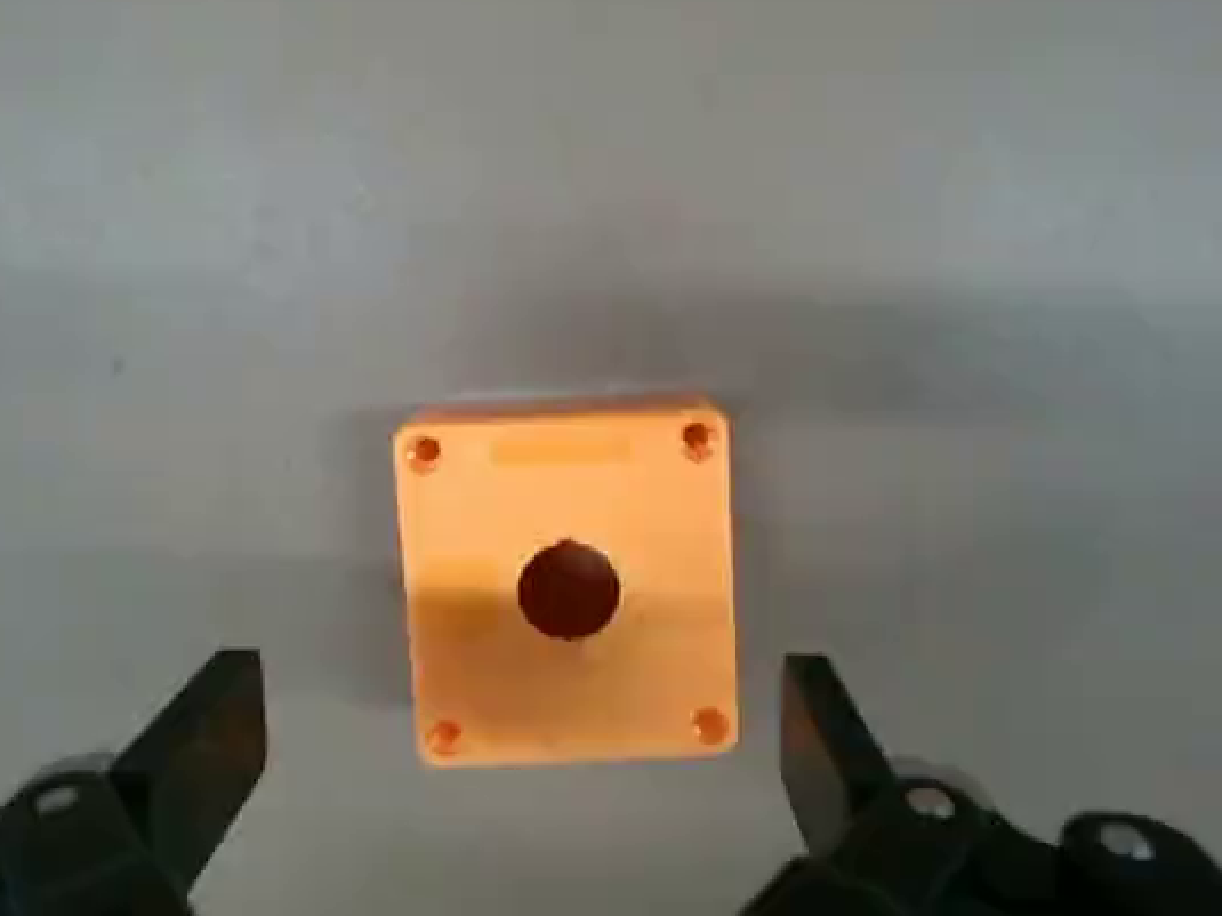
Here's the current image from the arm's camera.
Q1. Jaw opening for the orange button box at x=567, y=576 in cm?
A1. 7.1 cm.

